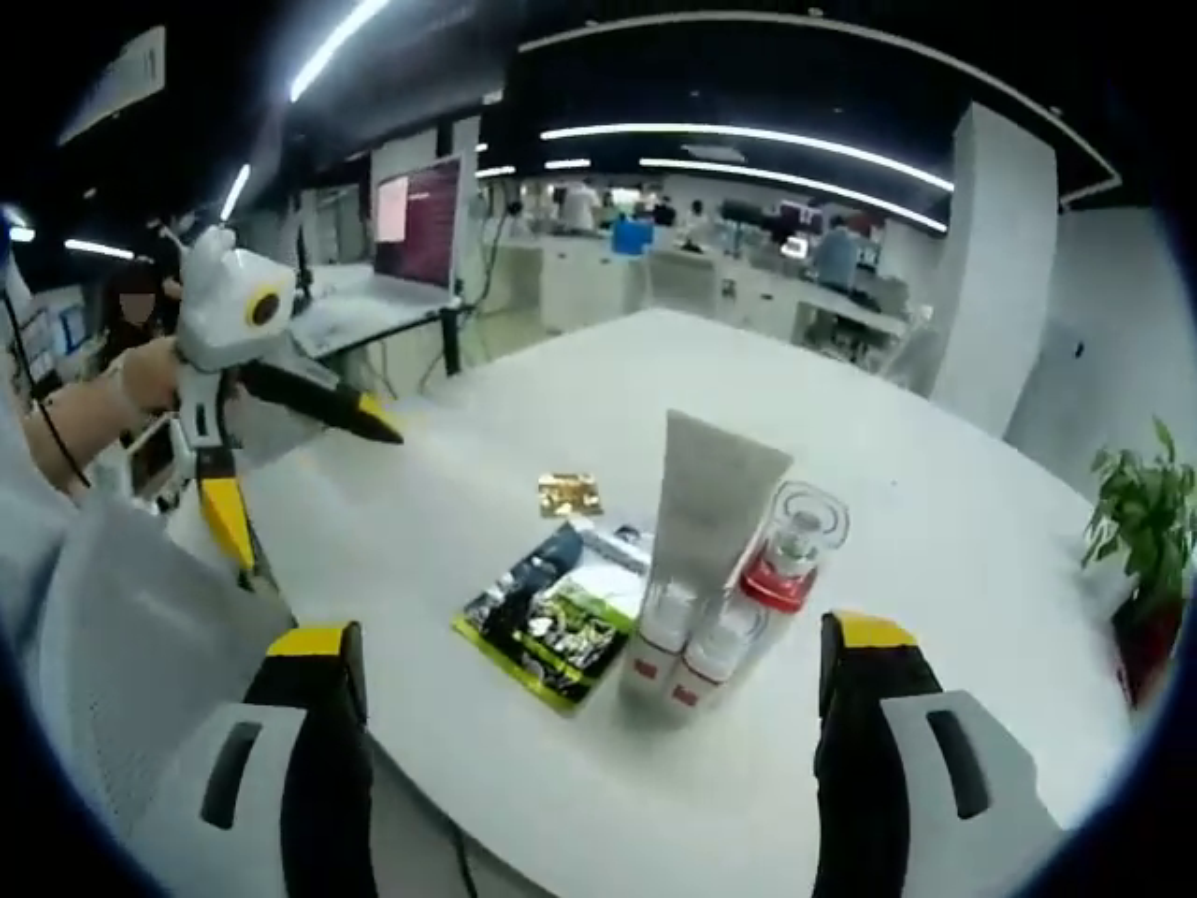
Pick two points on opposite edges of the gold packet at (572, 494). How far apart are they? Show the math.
Physical size ≈ 6.2 cm
Opposite edges: (539, 494), (597, 494)
Size in pixels = 597 − 539 = 58 px
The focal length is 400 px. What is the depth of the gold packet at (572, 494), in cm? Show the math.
Distance = focal length × physical size ÷ size in pixels = 400 × 6.2 ÷ 58 = 42.8 cm
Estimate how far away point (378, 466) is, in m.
0.435
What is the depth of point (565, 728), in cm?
21.5
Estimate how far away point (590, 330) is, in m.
0.920
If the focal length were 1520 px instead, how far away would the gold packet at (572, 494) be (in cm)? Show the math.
Distance = focal length × physical size ÷ size in pixels = 1520 × 6.2 ÷ 58 = 162.5 cm
